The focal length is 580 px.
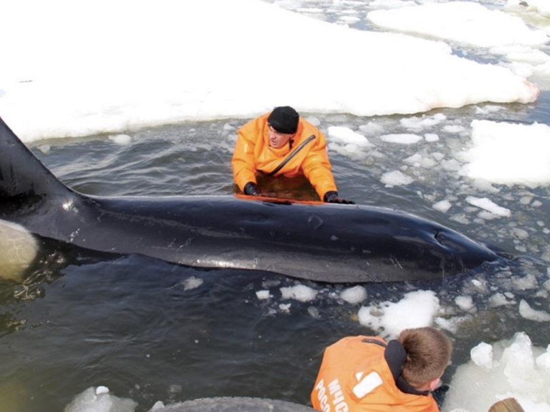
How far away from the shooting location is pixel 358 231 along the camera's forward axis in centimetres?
505

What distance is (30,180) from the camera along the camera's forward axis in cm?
489

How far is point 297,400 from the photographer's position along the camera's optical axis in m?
3.94

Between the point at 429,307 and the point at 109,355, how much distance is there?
2.54 meters

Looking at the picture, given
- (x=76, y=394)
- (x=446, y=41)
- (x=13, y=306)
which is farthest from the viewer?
(x=446, y=41)

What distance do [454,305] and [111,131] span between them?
19.3ft

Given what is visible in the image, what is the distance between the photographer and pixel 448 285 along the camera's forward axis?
5.04 m

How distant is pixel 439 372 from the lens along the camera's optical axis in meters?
3.08

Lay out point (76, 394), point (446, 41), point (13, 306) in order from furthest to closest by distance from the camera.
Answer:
point (446, 41) > point (13, 306) > point (76, 394)

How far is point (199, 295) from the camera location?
477 cm

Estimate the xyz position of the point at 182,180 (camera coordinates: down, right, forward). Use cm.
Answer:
(-33, -118, 749)

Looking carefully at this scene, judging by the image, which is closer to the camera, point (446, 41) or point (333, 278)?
point (333, 278)

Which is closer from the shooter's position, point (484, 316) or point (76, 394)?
point (76, 394)

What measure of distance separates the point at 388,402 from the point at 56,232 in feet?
10.5

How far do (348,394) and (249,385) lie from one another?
0.94 meters

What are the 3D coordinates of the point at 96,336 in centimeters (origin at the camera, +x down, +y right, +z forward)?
(98, -134, 435)

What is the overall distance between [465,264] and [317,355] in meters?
1.75

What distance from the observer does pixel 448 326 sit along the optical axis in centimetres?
469

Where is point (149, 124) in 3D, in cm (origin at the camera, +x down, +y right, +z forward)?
(-129, -197, 915)

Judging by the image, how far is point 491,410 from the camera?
11.0ft

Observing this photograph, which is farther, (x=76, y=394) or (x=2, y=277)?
(x=2, y=277)

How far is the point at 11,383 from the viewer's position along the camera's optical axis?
3.91 m

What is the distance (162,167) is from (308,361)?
14.0 ft
